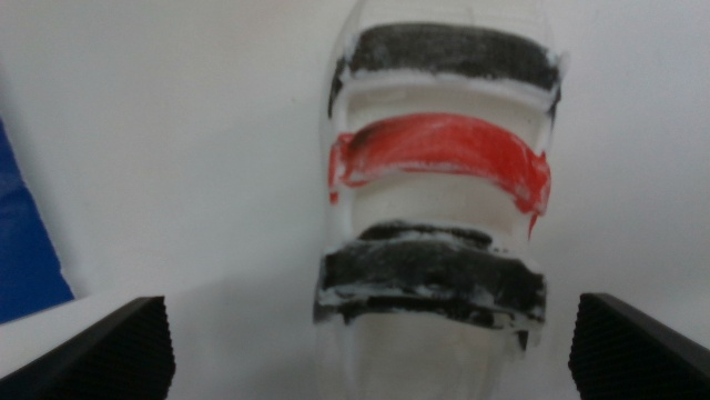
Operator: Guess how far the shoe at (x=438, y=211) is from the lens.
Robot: 11.7 cm, roughly.
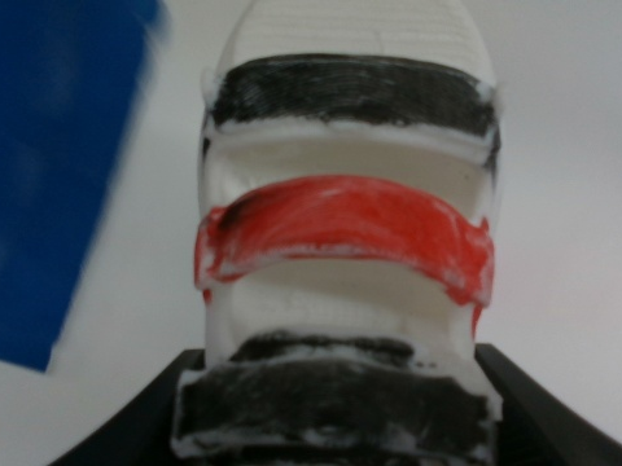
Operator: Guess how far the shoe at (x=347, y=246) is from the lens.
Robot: 7.6 cm, roughly.
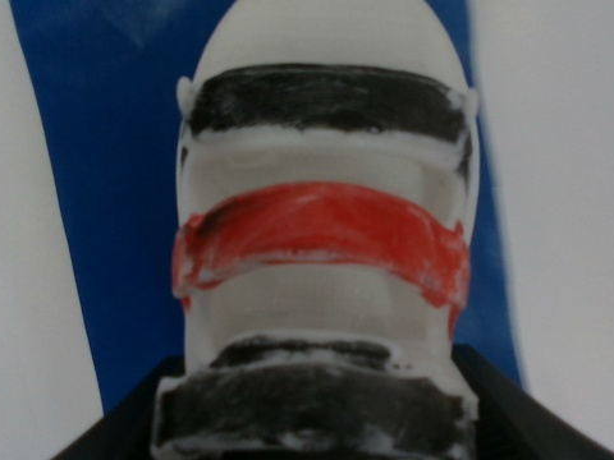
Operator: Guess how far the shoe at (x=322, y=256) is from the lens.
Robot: 7.8 cm, roughly.
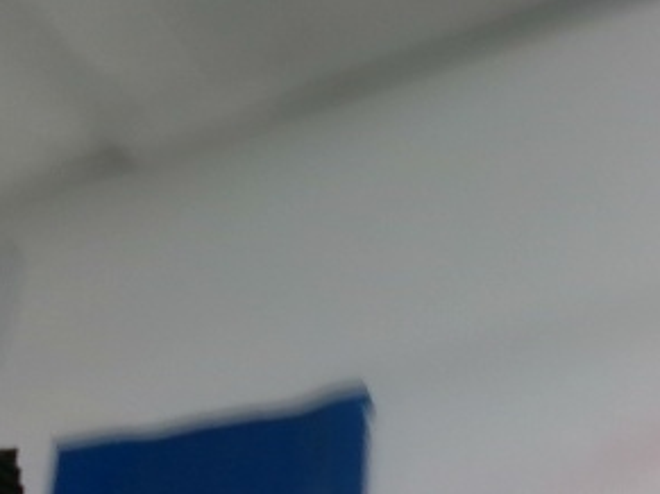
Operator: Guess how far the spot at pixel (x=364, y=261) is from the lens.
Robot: 55.1 cm, roughly.
